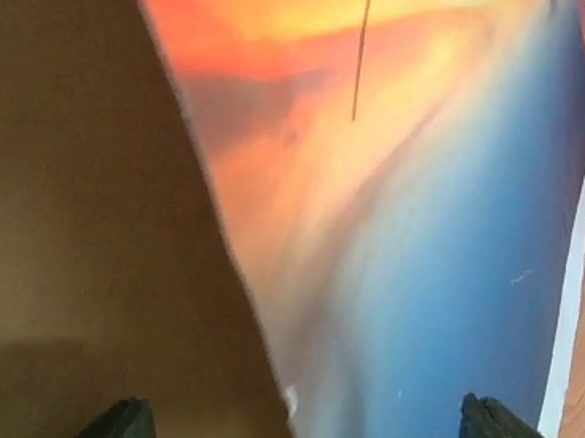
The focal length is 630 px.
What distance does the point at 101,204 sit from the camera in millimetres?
101

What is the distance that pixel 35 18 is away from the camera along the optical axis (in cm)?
9.7

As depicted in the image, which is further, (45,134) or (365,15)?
(365,15)

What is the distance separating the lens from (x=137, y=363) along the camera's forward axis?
10.2 cm

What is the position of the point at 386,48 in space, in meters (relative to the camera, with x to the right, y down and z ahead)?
(0.022, -0.040, 0.145)

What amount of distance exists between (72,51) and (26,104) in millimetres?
13

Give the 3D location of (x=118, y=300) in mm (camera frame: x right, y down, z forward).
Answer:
(-28, 13, 101)

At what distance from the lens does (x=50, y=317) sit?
92mm

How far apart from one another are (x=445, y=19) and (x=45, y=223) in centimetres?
13.4

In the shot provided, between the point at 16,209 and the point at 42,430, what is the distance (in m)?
0.032

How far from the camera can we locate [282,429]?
5.01 inches

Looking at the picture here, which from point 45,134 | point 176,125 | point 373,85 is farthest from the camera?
point 373,85

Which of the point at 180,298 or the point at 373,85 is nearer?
the point at 180,298

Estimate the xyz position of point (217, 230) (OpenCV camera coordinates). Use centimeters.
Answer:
(-1.4, 0.2, 12.1)

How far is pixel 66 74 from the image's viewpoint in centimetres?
10.0

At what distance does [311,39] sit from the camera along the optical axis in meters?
0.118

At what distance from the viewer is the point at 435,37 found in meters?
0.173

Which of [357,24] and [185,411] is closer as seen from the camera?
[185,411]

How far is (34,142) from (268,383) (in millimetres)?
65

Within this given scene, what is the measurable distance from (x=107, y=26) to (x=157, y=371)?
0.060m

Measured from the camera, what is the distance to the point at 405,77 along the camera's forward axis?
153mm

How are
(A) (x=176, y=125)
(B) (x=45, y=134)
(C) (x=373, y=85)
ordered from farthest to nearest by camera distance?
(C) (x=373, y=85) → (A) (x=176, y=125) → (B) (x=45, y=134)
